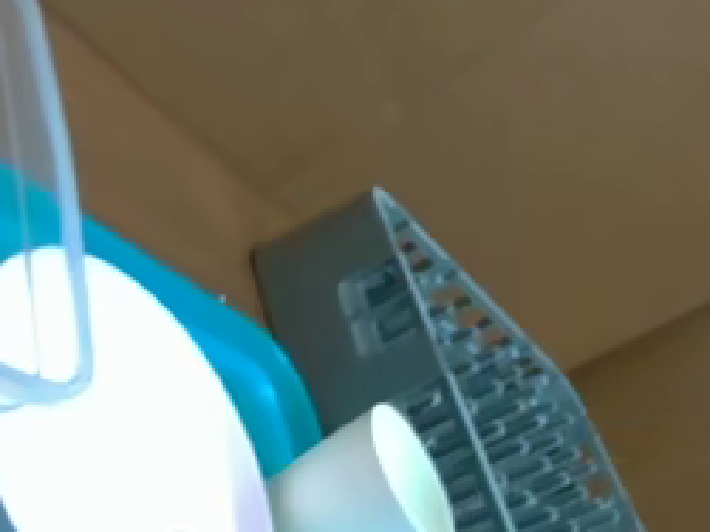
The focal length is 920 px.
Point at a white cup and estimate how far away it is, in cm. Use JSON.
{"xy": [357, 493], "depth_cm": 42.8}
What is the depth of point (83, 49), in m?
0.611
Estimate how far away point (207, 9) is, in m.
0.621
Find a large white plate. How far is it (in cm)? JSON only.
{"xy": [120, 465], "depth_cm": 39.2}
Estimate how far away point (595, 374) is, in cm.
127.6
